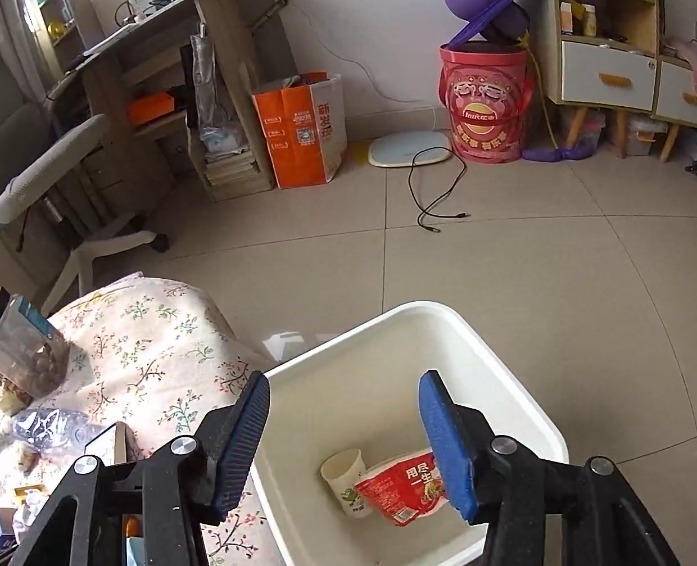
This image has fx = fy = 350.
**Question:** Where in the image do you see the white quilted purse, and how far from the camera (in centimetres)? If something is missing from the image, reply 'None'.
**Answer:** None

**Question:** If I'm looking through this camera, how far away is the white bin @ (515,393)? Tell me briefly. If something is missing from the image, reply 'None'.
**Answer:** The white bin @ (515,393) sits about 24.6cm away.

